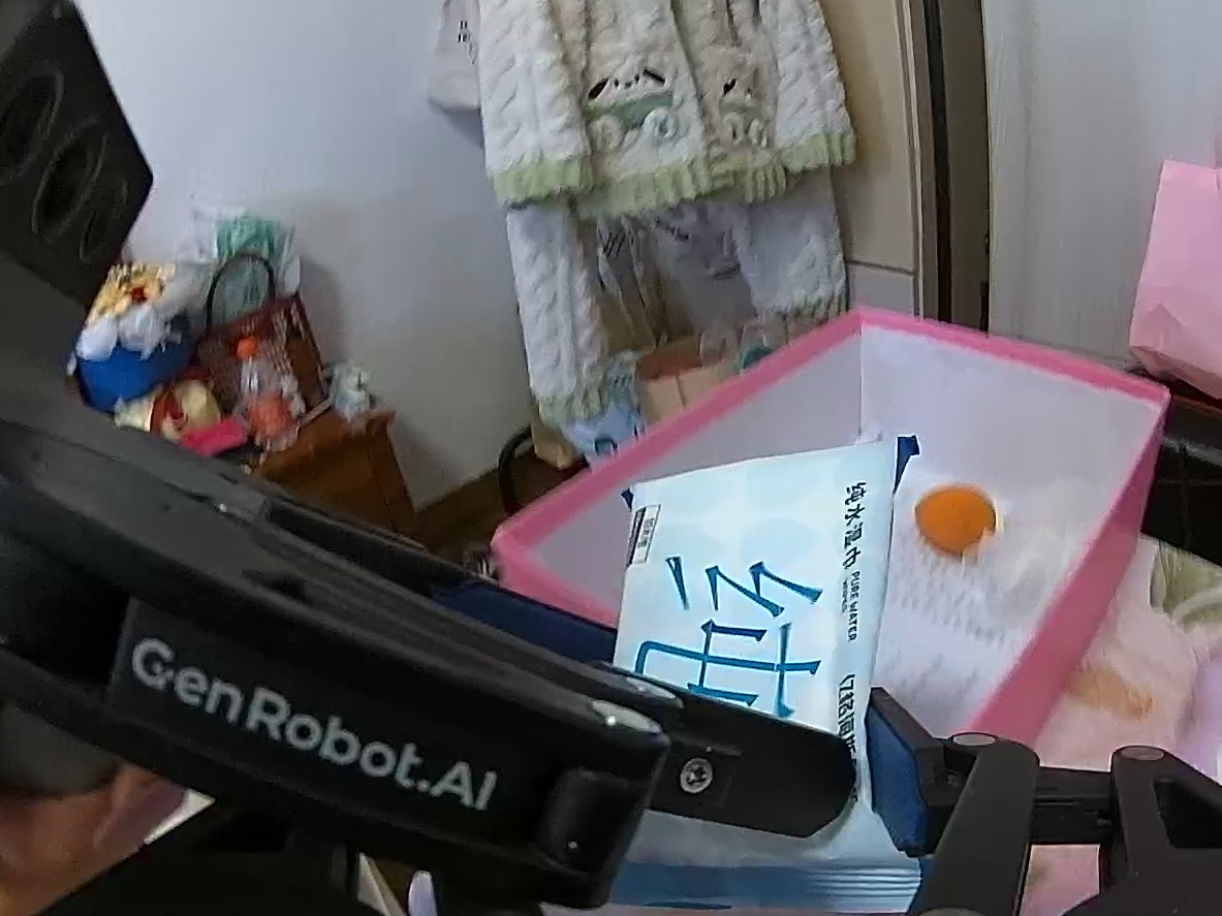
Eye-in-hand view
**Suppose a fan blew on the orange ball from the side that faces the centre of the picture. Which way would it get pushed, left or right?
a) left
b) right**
b)

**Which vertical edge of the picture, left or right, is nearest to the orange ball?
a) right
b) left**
a)

